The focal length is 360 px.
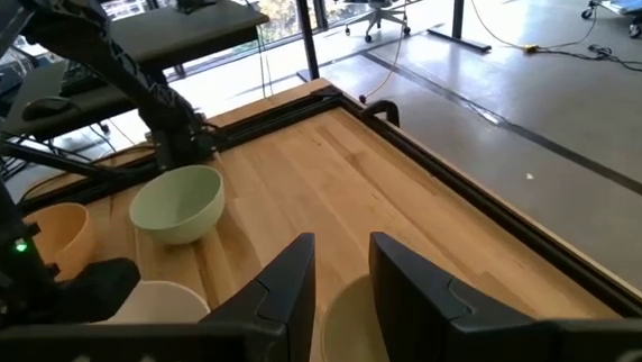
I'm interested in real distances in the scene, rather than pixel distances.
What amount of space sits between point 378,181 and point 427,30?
3.483 m

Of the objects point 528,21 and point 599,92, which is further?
point 528,21

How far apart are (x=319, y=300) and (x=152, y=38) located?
0.991m

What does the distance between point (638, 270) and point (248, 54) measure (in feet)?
11.091

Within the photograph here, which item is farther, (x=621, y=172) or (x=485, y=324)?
(x=621, y=172)

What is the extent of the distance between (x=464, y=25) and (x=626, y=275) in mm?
2915

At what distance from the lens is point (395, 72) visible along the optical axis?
306.2 centimetres

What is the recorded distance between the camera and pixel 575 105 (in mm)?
2301

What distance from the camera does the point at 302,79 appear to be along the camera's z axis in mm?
3133

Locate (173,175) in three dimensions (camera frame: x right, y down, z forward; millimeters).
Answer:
(-255, -9, 624)

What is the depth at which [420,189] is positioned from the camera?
0.606 metres

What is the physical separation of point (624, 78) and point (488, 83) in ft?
2.701

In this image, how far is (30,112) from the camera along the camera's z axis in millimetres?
946

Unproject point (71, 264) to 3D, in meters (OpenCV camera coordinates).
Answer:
(-0.372, 0.124, 0.527)

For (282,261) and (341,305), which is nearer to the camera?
(282,261)

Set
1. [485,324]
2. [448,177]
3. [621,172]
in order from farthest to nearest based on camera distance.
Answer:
[621,172] → [448,177] → [485,324]

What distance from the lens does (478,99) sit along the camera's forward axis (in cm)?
252.8

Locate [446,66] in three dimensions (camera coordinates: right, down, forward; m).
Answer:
(1.022, -0.931, 3.005)

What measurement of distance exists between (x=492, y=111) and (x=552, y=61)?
0.880 metres

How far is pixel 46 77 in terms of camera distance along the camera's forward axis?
47.19 inches

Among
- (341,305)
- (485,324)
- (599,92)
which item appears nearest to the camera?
(485,324)

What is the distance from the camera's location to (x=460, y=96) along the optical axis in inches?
102.58

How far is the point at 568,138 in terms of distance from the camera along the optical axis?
2056 mm
